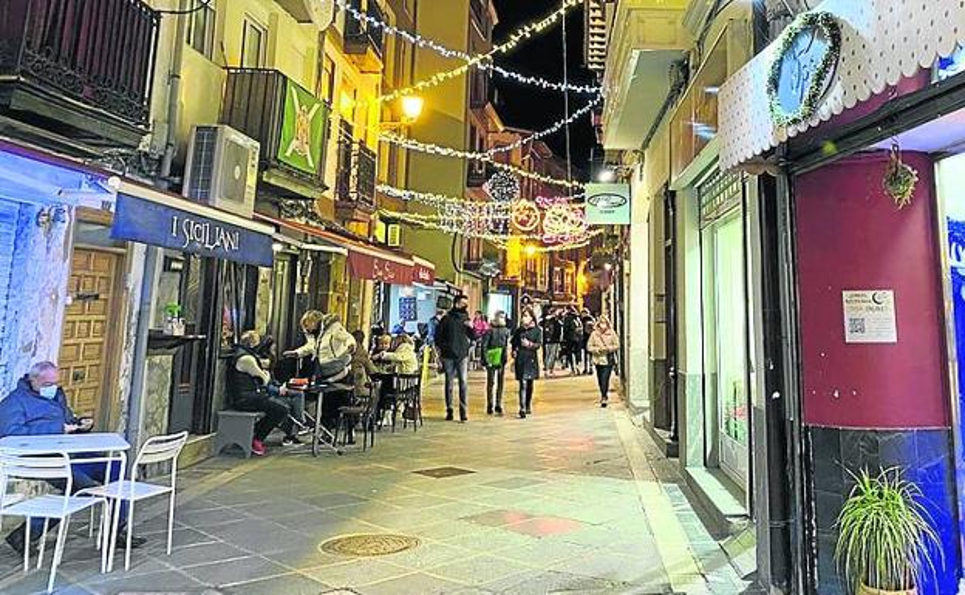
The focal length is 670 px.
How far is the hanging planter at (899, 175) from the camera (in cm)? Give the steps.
Edges: (895, 142), (902, 208)
Physical size ≈ 35.7 cm
Size in pixels = sqrt((902 - 895)^2 + (208 - 142)^2) = 66 px
Depth = focal length * physical size / size in pixels = 670 * 35.7 / 66 = 362.4 cm
